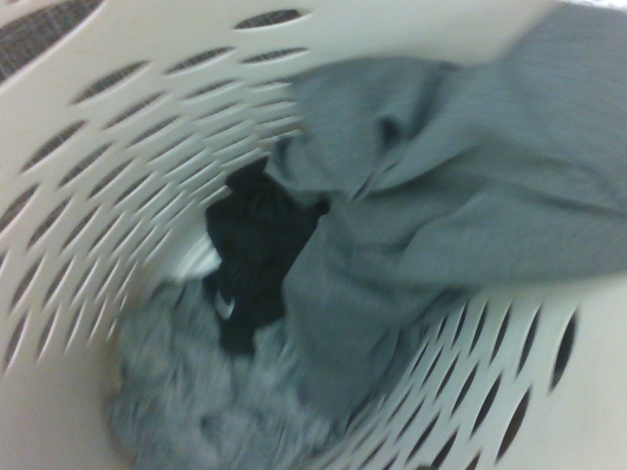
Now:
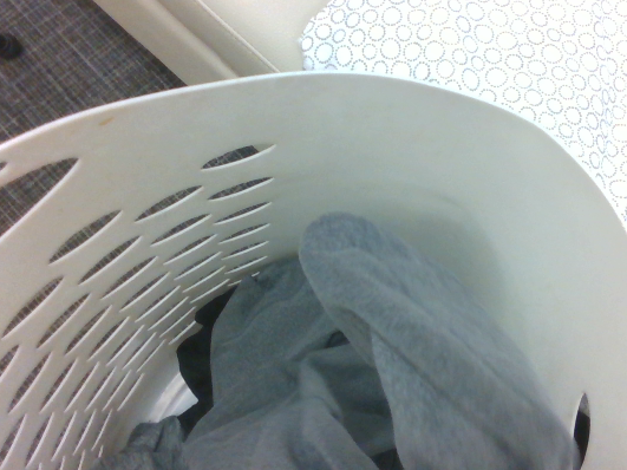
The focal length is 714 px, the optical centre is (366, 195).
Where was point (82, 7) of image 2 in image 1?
out of view
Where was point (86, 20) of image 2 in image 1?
out of view
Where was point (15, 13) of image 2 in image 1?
out of view
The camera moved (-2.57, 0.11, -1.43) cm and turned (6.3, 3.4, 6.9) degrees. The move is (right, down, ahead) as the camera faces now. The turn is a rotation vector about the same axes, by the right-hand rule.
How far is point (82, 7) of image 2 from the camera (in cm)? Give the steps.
Same point in image 1: out of view, so can't triangulate
Depth by eye ≈ 119.0 cm
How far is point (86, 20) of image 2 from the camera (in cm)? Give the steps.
Same point in image 1: out of view, so can't triangulate
Depth by eye ≈ 118.7 cm
